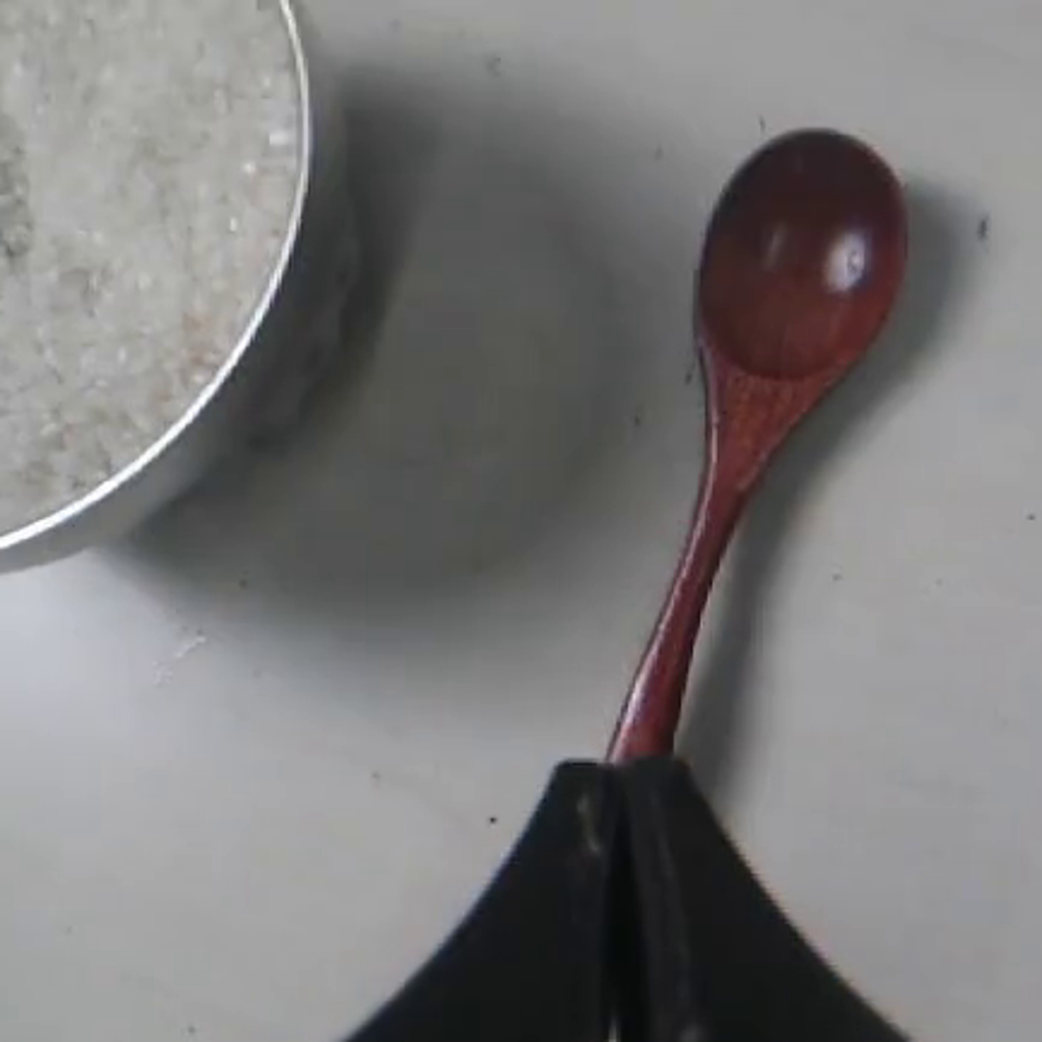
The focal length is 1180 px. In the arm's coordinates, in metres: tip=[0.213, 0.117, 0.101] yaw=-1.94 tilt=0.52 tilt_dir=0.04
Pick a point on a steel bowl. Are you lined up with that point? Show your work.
Steel bowl: at (289, 338)
Going straight down, the gripper lands at: (749, 760)
Offset right in the picture: about -0.073 m
Offset up in the picture: about 0.073 m
Picture right, in the arm's axes = (cos(yaw), sin(yaw)) = (cos(-1.94), sin(-1.94)) = (-0.361, -0.933)
Picture up, in the arm's axes = (-sin(yaw), cos(yaw)) = (0.933, -0.361)
Move = offset right * picture right + offset up * picture up = -0.073 * (-0.361, -0.933) + 0.073 * (0.933, -0.361) = (0.094, 0.042) m
New position = tip + move = (0.213, 0.117) + (0.094, 0.042) = (0.307, 0.159) m
Length of the move = sqrt(0.094^2 + 0.042^2) = 0.103 m
Lined up (within 0.02 m)? 0.103 >= 0.02, so no
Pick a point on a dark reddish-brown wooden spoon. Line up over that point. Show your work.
Dark reddish-brown wooden spoon: at (804, 258)
Going straight down, the gripper lands at: (749, 760)
Offset right in the picture: about 0.012 m
Offset up in the picture: about 0.099 m
Picture right, in the arm's axes = (cos(yaw), sin(yaw)) = (cos(-1.94), sin(-1.94)) = (-0.361, -0.933)
Picture up, in the arm's axes = (-sin(yaw), cos(yaw)) = (0.933, -0.361)
Move = offset right * picture right + offset up * picture up = 0.012 * (-0.361, -0.933) + 0.099 * (0.933, -0.361) = (0.088, -0.047) m
New position = tip + move = (0.213, 0.117) + (0.088, -0.047) = (0.301, 0.070) m
Length of the move = sqrt(0.088^2 + (-0.047)^2) = 0.100 m
Lined up to begin with (within 0.02 m)? 0.100 >= 0.02, so no
